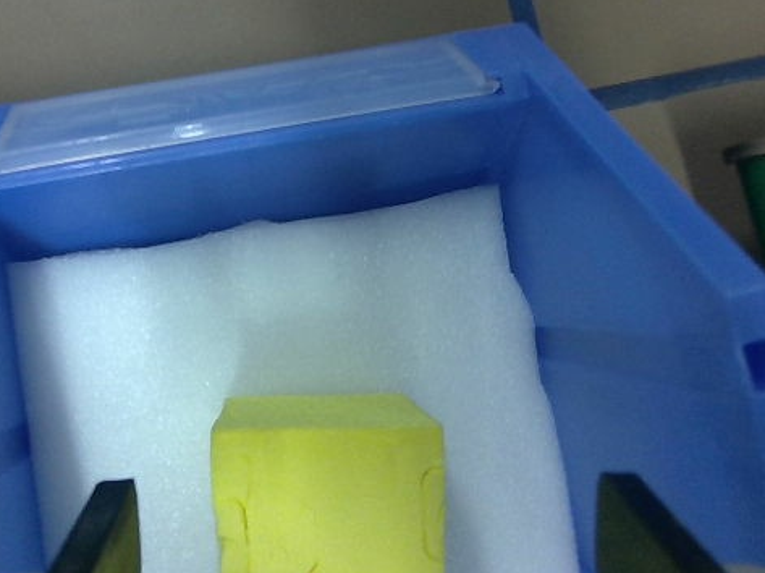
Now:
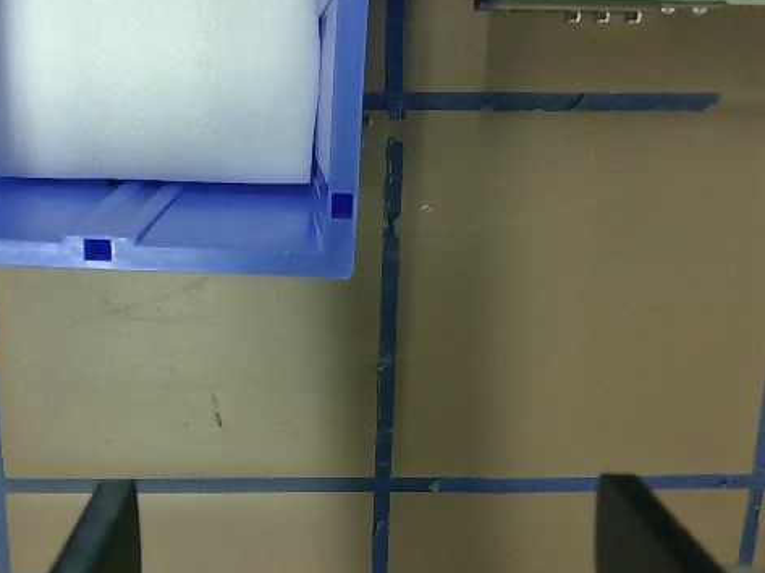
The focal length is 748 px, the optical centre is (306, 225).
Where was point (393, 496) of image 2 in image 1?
out of view
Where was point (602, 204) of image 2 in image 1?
out of view
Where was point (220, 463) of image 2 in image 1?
out of view
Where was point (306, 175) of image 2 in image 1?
out of view
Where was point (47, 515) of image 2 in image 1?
out of view
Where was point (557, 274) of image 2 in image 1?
out of view
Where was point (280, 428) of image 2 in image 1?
out of view
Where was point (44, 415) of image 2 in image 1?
out of view
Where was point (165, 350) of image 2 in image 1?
out of view
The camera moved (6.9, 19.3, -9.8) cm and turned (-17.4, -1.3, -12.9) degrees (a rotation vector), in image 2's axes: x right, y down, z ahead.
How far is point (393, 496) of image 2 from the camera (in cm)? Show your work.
Match in image 1: out of view, so can't triangulate
Estimated depth ~ 47.2 cm
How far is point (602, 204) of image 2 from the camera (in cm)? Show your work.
Match in image 1: out of view, so can't triangulate
Estimated depth ~ 43.3 cm
